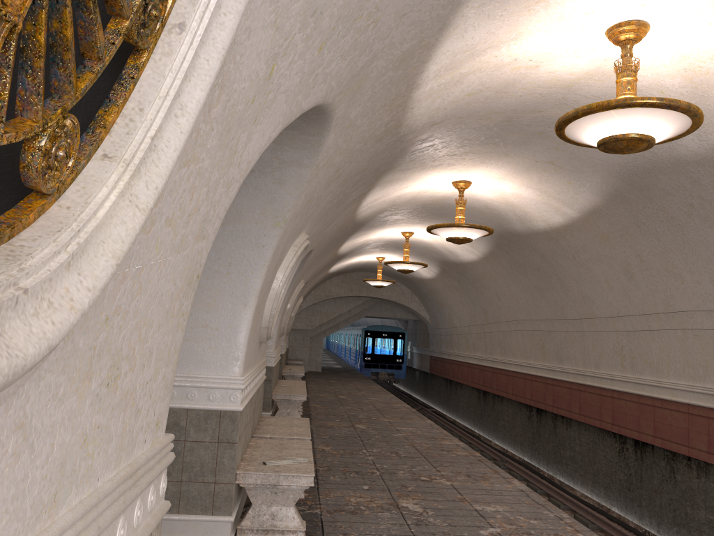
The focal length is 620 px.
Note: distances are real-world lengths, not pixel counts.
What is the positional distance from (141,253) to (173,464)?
147 inches

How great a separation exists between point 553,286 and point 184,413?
28.4 feet

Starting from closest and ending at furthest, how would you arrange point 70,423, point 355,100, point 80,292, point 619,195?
point 80,292 < point 70,423 < point 355,100 < point 619,195

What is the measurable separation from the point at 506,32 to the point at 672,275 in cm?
508

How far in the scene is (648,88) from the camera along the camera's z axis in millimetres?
5525

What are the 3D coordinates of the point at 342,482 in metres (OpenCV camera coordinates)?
(-0.16, 2.34, 6.74)

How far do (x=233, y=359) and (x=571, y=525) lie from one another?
345 cm

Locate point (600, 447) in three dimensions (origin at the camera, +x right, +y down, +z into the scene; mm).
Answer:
(4185, 3071, 10619)

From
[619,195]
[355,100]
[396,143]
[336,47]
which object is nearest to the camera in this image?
[336,47]

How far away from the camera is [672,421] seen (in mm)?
8486

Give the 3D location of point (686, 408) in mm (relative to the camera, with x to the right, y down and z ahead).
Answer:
(4373, 1865, 8207)

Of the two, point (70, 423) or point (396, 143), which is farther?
point (396, 143)

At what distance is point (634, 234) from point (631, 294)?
4.32 feet

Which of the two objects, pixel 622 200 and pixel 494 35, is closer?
pixel 494 35

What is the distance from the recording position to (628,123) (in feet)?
14.1

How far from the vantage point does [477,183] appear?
940 cm

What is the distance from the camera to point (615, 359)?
10077mm

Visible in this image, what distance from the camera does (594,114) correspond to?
170 inches

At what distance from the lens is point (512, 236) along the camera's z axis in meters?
11.5

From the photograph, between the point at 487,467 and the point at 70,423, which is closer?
the point at 70,423

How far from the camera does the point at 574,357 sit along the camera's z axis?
38.0 feet

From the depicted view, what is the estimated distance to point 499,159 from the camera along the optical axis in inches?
320

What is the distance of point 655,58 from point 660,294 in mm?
4391
